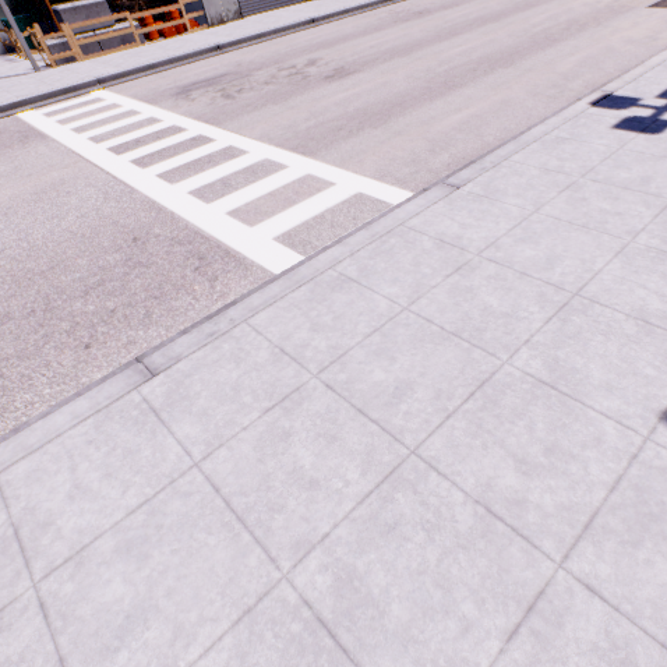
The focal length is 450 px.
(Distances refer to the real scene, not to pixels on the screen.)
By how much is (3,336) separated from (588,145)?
358 inches

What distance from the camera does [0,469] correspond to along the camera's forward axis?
405 cm

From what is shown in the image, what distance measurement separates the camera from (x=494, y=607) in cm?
266

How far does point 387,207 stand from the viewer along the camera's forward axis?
7.17m

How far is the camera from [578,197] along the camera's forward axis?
238 inches

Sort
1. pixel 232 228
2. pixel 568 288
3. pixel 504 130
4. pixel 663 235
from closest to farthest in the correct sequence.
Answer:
pixel 568 288 → pixel 663 235 → pixel 232 228 → pixel 504 130

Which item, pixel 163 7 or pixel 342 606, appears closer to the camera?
pixel 342 606

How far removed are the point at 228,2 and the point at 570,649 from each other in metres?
27.5

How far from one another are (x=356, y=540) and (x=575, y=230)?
4.63 metres

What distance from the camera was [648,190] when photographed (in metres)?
5.93

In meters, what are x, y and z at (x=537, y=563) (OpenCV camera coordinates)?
(1.33, 1.49, 2.80)

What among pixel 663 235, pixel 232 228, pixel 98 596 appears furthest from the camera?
pixel 232 228

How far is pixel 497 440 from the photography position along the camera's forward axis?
3.50 metres

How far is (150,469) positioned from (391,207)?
5.21m

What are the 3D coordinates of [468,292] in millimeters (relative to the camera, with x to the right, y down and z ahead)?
(1509, -455, 4904)

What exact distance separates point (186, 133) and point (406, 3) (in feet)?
56.6

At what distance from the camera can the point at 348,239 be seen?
605 cm

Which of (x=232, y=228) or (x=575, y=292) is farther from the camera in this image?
(x=232, y=228)

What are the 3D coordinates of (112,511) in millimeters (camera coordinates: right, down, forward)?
(-1727, 1402, 3581)

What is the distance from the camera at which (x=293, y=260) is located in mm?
6401

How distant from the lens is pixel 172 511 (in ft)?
11.5

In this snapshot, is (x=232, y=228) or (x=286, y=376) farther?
(x=232, y=228)

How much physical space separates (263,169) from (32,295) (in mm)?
4609
